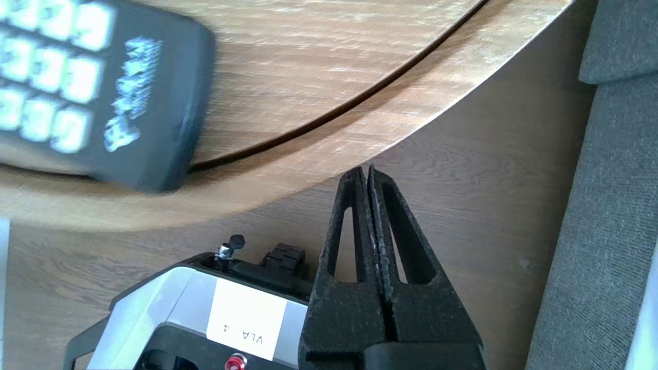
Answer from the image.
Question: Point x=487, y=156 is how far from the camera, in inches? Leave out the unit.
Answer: 27.5

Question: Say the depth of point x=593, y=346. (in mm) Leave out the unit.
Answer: 418

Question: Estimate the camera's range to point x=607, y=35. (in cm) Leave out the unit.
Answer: 46.4

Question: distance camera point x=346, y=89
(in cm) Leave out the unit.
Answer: 9.7

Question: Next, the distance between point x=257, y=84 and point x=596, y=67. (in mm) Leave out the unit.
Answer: 585

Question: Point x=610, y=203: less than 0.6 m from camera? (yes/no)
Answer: Yes.

